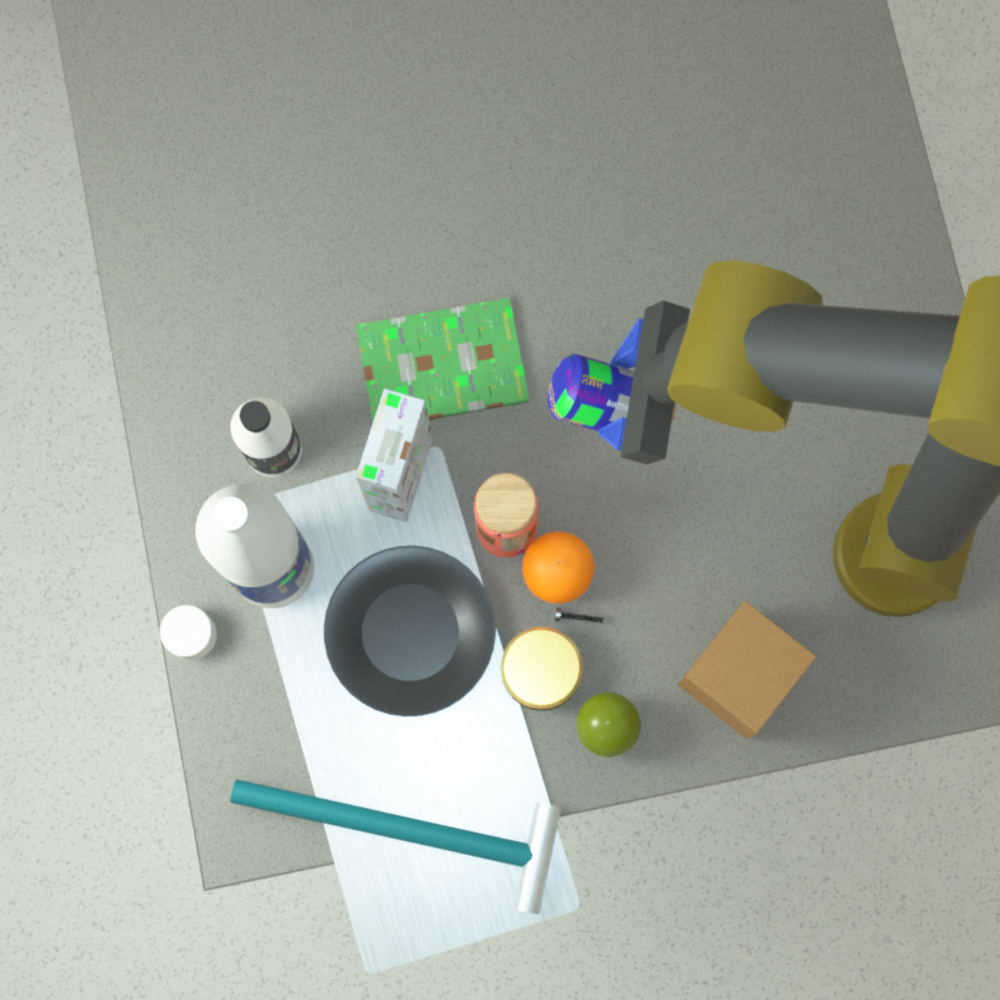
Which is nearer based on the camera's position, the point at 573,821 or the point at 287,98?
the point at 287,98

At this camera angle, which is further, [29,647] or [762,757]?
[29,647]

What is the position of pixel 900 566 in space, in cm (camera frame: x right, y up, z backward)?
(38.6, -6.4, -180.2)

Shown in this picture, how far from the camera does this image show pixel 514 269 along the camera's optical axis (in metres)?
2.056

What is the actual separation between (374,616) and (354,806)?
0.656ft

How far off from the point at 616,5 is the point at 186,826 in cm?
143.3

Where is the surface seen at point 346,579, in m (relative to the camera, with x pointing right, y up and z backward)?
(-0.162, -0.084, -1.971)

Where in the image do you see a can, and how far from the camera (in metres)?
(541, 668), 1.934 metres

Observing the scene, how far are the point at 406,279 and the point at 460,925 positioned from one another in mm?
695

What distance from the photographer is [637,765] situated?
1.951 meters

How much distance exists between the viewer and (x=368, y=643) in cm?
197.1

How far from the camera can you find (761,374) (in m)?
1.464

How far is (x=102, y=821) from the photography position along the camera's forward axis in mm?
2864

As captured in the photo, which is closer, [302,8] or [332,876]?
[302,8]

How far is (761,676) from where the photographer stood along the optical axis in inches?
73.98

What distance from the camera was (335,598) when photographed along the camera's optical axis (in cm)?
196.7

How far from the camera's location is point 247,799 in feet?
6.299

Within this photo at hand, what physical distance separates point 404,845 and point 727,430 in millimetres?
559
